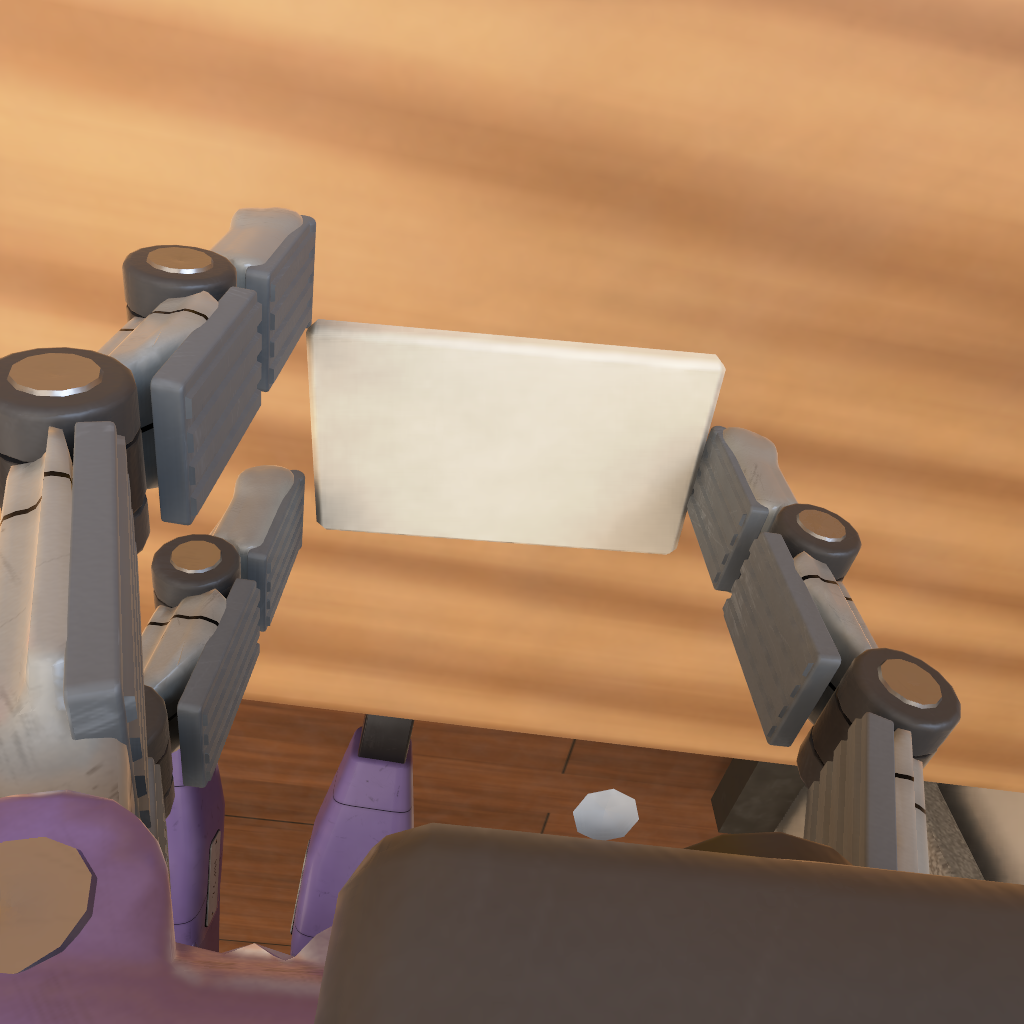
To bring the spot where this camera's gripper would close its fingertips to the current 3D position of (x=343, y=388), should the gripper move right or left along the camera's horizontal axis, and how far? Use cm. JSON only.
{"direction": "left", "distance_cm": 3.2}

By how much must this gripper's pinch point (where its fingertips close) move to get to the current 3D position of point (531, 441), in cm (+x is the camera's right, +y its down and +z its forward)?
(0.5, -0.7, 0.8)

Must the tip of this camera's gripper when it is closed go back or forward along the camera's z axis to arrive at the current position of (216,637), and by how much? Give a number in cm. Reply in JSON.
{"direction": "back", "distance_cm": 2.3}

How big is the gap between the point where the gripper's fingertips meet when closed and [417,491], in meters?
0.024

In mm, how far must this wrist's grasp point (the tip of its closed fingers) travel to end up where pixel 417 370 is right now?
26

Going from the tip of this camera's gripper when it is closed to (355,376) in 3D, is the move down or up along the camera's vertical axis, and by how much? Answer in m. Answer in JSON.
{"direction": "up", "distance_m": 0.019}

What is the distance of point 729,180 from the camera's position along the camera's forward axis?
0.233 metres

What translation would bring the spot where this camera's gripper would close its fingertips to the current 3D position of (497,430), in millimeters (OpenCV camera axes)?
(-2, -10, 6)

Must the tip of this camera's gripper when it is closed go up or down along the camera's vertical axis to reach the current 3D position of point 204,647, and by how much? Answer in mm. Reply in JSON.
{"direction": "down", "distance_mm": 28}

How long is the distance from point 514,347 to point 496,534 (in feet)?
0.143

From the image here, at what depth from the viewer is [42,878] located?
4.3 centimetres

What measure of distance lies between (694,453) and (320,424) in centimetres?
7.5

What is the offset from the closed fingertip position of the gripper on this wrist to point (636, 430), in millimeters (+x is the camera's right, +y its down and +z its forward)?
(26, -10, 6)

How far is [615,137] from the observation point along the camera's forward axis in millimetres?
226

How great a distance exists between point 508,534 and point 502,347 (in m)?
0.043

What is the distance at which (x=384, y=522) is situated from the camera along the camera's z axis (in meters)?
0.174

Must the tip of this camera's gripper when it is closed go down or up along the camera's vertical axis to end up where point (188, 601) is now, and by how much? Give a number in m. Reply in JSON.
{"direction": "down", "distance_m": 0.022}

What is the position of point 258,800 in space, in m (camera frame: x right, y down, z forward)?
(-0.513, 0.584, 1.629)

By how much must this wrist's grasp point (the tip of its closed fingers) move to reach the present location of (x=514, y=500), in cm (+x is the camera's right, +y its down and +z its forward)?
(0.1, 0.4, 1.6)

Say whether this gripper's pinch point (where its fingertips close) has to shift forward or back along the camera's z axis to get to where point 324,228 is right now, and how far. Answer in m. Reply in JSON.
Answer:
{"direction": "forward", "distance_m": 0.087}
